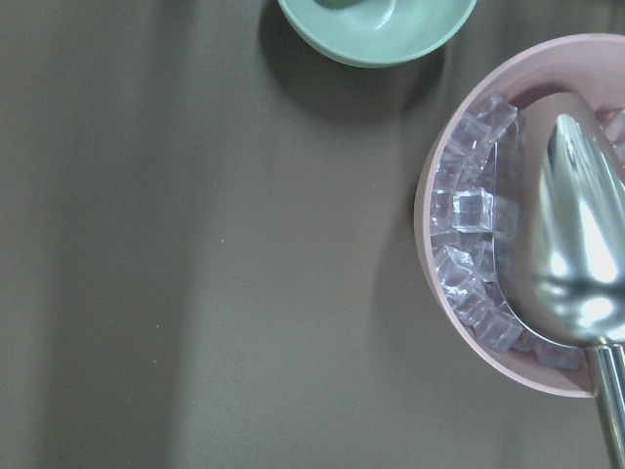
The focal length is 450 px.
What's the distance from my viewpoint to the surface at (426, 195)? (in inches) 9.2 inches
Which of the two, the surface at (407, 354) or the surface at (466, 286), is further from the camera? The surface at (407, 354)
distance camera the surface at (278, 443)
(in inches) 12.8 inches
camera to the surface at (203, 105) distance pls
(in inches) 12.4 inches
